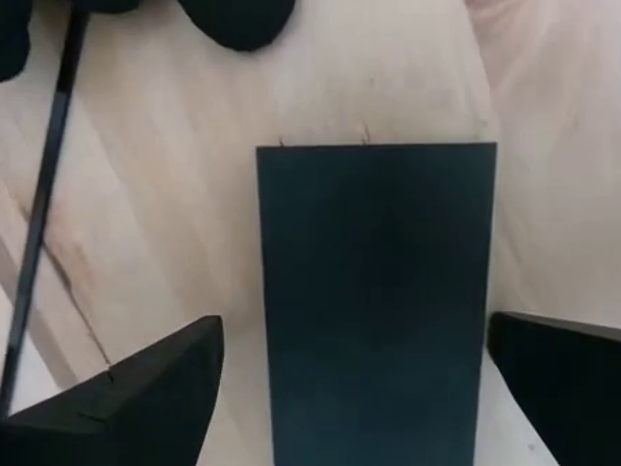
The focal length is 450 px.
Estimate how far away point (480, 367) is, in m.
0.10
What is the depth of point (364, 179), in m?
0.09
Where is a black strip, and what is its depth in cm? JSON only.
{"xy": [28, 297], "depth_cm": 11.2}
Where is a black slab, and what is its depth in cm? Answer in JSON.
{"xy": [375, 212], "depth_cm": 9.1}
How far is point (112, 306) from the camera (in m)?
0.11
